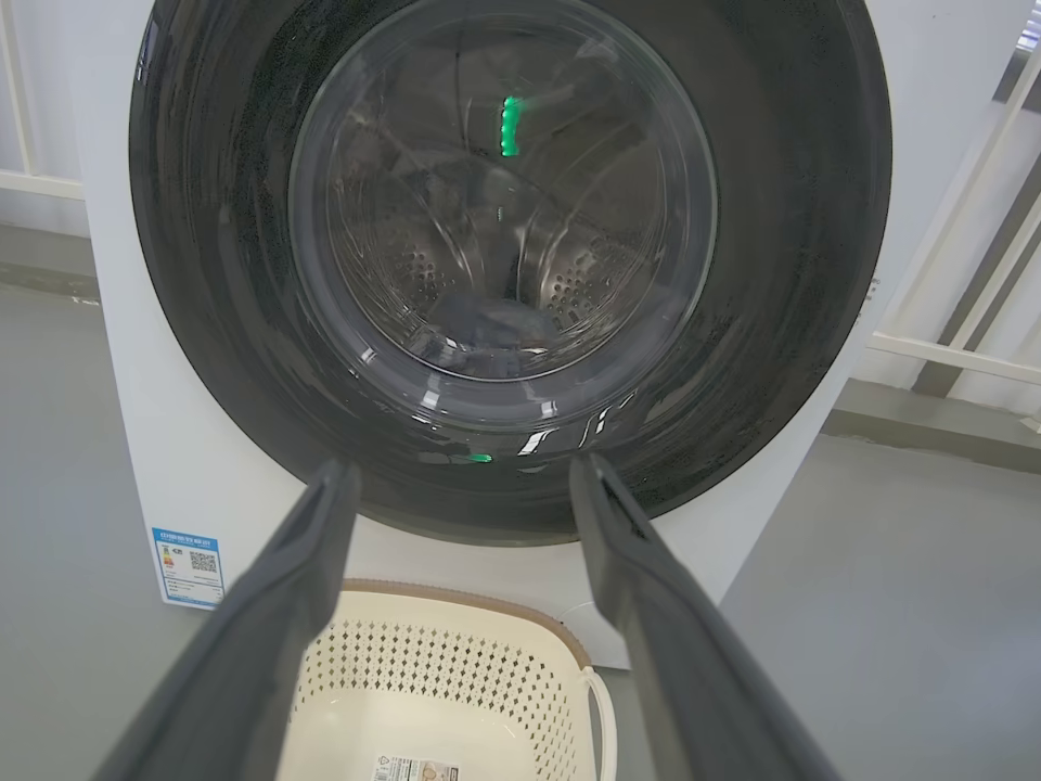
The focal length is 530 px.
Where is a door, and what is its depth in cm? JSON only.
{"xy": [222, 271], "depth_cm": 34.7}
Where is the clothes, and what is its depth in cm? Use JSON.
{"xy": [493, 324], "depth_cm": 41.3}
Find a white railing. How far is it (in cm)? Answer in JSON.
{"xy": [1002, 269], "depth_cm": 110.7}
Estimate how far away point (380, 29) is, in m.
0.30
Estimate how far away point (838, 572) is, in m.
0.78
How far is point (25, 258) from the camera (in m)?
1.02
